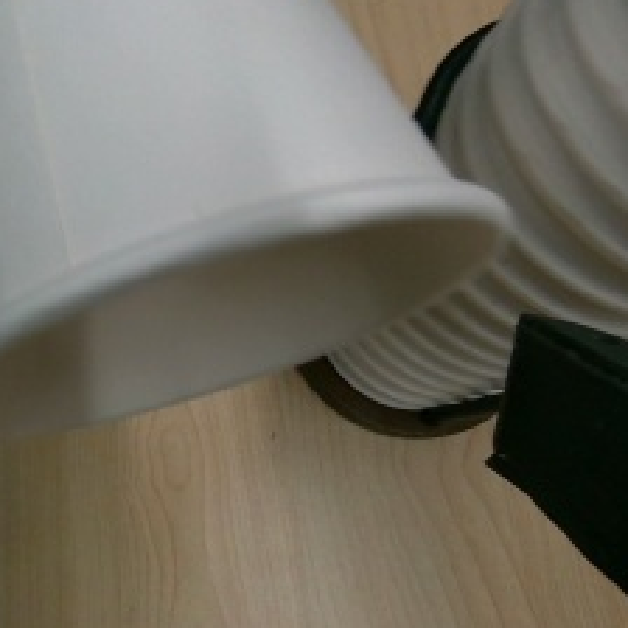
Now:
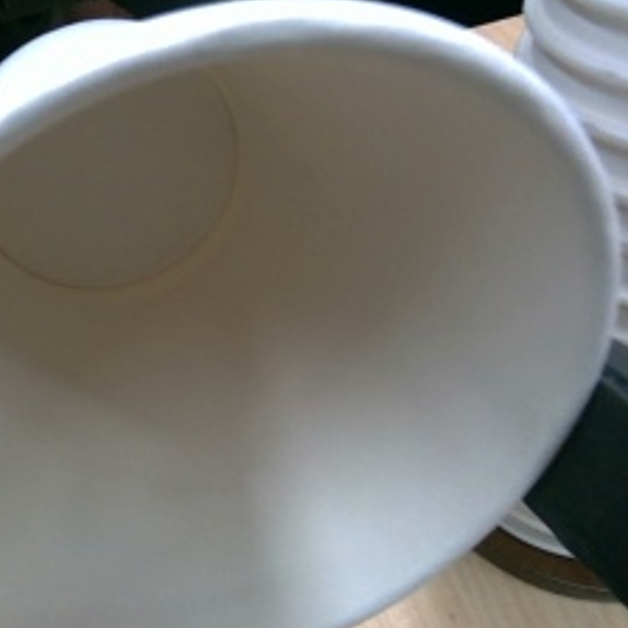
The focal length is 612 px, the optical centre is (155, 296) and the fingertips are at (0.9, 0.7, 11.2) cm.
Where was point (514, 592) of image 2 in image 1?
[328, 421]
